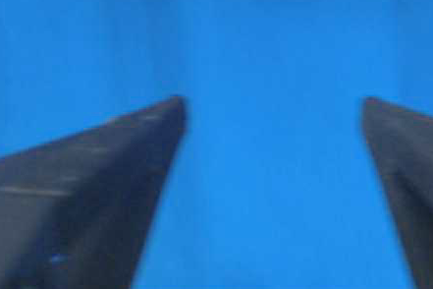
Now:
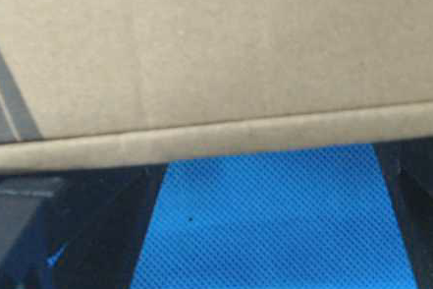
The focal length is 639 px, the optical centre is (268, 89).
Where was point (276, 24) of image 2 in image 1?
out of view
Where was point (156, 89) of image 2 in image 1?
out of view
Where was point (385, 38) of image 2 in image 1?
out of view
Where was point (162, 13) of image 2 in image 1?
out of view
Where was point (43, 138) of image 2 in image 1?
out of view
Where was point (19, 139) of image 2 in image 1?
out of view
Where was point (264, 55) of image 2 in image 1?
out of view
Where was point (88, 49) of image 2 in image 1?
out of view
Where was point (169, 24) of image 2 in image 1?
out of view
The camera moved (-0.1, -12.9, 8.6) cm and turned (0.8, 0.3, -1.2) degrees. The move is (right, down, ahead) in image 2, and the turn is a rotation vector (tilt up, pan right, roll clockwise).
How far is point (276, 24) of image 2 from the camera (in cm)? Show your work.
Match in image 1: out of view, so can't triangulate
Depth ~ 8.5 cm
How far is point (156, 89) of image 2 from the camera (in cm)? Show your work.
Match in image 1: out of view, so can't triangulate
Depth ~ 8.9 cm
